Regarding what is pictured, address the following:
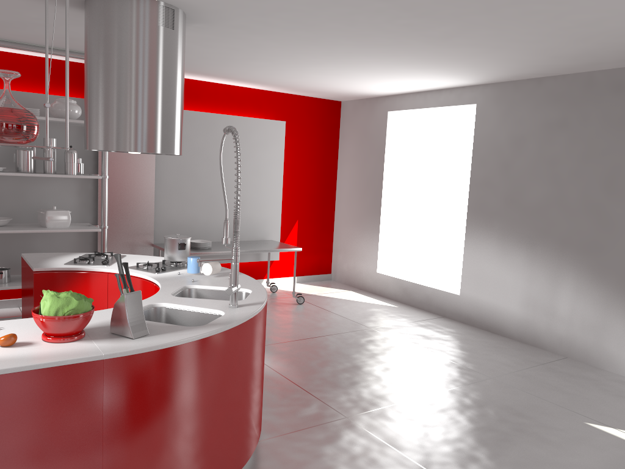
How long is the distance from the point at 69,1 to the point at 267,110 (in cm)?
370

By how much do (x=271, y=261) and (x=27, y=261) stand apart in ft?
13.1

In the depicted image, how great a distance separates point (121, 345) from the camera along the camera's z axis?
2102 mm

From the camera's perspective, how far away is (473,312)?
5909 mm

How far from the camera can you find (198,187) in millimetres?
6367

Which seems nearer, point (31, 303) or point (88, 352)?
point (88, 352)

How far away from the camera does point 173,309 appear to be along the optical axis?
2.77 meters

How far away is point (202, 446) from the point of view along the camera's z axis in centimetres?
238

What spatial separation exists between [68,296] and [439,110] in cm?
537

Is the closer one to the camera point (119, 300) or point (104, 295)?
point (119, 300)

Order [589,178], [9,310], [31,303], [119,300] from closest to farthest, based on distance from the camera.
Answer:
[119,300] < [31,303] < [589,178] < [9,310]

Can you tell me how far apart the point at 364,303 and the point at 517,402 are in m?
2.91

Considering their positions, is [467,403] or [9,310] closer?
[467,403]

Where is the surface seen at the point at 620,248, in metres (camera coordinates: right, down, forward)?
(2.63, 0.12, 4.62)

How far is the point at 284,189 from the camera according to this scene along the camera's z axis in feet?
24.3

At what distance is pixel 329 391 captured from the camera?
3.96 meters

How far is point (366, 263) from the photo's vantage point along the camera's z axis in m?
7.37

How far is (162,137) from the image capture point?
3.53m

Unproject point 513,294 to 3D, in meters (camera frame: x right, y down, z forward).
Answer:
(2.04, 0.61, 5.49)

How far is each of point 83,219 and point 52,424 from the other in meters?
4.13

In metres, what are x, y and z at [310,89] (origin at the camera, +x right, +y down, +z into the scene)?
(-0.03, -1.81, 6.77)

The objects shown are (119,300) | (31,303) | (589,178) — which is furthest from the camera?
(589,178)

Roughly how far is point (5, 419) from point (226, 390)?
920 mm
